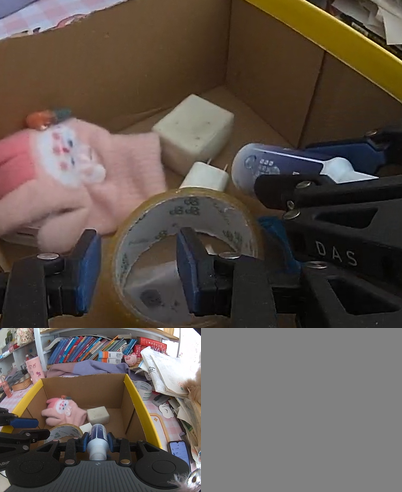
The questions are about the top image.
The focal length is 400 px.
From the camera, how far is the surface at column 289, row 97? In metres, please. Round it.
around 0.29 m
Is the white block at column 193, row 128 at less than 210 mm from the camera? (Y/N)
N
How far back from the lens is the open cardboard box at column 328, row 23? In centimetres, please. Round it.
around 23 cm
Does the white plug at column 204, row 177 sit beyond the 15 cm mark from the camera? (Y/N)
Y
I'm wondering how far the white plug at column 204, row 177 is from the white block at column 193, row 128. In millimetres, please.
around 42 mm
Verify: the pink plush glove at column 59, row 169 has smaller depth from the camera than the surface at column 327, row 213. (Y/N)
N
